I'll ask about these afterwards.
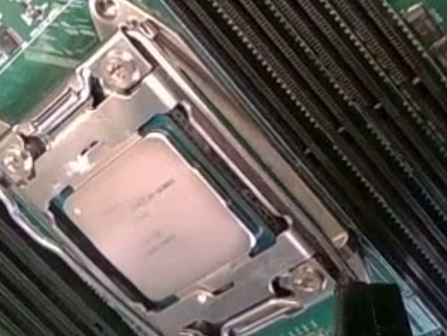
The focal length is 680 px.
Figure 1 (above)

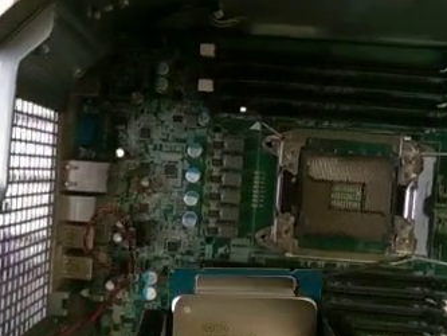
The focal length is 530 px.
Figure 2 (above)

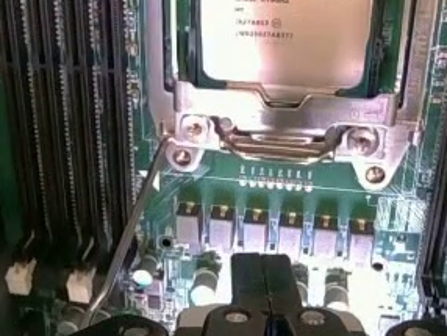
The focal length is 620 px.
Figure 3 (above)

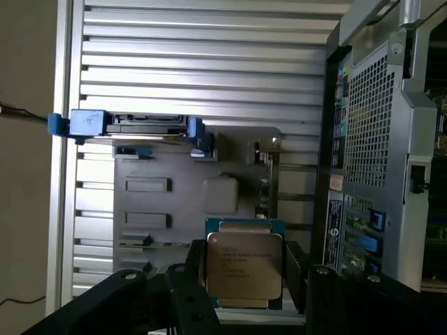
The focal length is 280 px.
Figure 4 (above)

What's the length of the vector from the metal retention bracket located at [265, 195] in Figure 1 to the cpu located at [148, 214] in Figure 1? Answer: 3.2 centimeters
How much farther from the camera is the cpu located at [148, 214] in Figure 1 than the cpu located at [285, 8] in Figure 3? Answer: 2.5 centimeters
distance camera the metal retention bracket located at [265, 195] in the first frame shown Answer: 16.7 centimeters
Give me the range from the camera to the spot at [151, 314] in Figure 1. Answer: 20.1 centimeters
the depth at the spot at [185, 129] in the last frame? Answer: 20.5 centimeters
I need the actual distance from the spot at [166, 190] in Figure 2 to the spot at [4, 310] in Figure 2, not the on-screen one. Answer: 13.3 centimeters
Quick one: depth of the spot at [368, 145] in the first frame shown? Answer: 15.0 centimeters
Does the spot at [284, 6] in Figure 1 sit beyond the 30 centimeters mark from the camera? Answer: no
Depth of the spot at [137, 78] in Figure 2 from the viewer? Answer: 32.7 centimeters
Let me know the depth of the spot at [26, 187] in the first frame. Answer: 19.3 centimeters
